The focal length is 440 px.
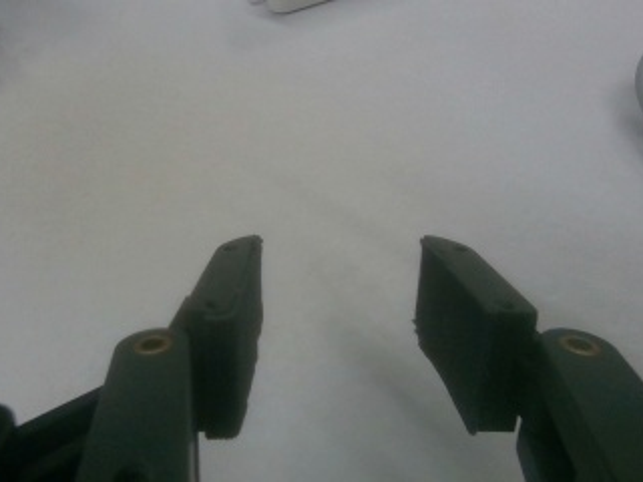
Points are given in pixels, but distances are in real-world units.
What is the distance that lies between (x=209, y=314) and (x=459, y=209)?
4.78 inches

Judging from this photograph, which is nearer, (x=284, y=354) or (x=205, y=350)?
(x=205, y=350)

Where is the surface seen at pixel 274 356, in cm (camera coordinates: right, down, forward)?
(-1.6, 3.8, 14.5)

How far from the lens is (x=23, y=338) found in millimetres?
161

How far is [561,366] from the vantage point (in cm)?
6.3

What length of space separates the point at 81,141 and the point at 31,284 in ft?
0.276

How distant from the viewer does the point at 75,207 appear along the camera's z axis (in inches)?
7.70

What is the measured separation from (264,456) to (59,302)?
0.104m

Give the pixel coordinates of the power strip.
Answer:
(290, 5)

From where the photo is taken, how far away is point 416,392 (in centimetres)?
13.3

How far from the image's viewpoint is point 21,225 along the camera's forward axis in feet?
0.637

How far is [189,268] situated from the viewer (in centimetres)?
16.8

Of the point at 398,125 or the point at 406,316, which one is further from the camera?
the point at 398,125

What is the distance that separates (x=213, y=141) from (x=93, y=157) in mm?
63

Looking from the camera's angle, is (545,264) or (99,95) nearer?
(545,264)

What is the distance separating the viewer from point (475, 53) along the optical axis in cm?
21.5

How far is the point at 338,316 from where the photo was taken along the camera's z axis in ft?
0.490

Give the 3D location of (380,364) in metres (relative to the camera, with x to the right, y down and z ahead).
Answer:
(0.019, 0.039, 0.139)
